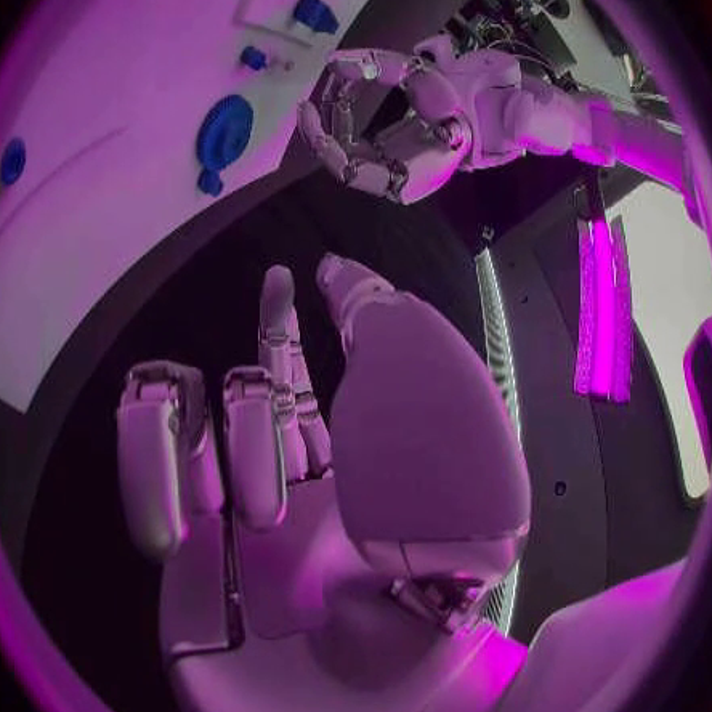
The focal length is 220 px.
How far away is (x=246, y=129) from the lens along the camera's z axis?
136 millimetres

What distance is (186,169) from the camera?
4.77 inches

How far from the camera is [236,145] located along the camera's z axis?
0.138m

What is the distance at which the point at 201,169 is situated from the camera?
138mm

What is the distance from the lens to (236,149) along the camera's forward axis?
0.468ft

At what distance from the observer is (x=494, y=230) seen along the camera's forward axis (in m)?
2.225

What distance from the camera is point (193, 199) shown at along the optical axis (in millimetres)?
155

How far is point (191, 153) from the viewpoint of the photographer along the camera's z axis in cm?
11.4
